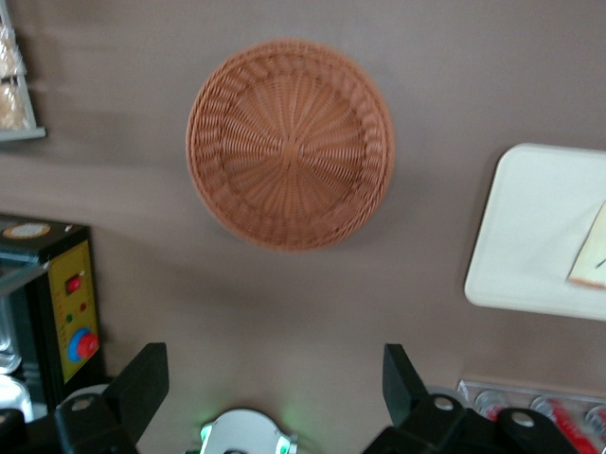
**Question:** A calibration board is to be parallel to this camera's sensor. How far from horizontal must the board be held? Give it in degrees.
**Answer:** 20 deg

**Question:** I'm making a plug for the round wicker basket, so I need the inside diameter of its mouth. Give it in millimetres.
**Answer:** 276 mm

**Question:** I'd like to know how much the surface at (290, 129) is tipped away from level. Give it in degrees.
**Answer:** 1 deg

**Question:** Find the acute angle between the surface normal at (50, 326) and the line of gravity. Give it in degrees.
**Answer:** 70 deg

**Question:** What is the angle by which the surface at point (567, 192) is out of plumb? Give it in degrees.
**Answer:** 90 deg

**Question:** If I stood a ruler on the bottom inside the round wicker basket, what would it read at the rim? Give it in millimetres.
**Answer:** 47 mm

